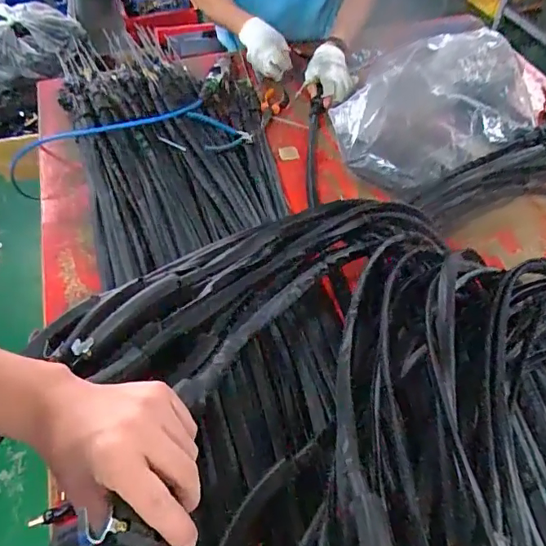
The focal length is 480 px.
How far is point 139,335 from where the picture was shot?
2.170 ft

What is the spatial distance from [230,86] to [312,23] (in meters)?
0.381

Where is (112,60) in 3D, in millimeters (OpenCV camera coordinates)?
(-379, -500, 1125)

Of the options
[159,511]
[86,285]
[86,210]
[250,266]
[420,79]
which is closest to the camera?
[159,511]

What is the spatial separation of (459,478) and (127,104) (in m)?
0.928

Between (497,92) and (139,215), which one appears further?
(497,92)

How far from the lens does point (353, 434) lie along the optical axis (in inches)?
23.90

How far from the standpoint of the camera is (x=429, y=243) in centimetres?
77.1

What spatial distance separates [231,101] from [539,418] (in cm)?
87.5

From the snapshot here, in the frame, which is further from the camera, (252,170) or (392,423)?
(252,170)

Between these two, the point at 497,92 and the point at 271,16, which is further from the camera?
the point at 271,16

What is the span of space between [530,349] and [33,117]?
134.5cm

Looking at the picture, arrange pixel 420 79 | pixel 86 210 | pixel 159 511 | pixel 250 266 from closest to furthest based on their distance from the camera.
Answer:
pixel 159 511 < pixel 250 266 < pixel 86 210 < pixel 420 79

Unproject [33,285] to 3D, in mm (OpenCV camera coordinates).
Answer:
(-1001, 51, 1987)

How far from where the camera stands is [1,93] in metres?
1.318

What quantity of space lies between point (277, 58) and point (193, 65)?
0.847ft

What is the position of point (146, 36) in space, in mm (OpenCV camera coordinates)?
(-348, -651, 1316)

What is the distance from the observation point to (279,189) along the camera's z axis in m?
0.986

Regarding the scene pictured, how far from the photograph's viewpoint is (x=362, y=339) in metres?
0.655

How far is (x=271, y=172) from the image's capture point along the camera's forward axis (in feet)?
3.259

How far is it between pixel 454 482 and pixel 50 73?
135.5cm

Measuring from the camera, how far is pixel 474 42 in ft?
3.371

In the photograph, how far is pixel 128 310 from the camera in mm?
670
